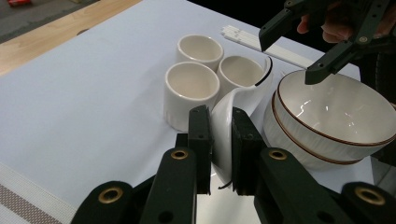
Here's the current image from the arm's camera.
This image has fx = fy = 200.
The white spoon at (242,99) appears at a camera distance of 112 mm.
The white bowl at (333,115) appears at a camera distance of 245 mm.
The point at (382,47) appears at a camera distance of 161 mm.
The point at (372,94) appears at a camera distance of 223 mm.
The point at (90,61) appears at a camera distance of 311 mm.
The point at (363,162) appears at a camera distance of 280 mm.
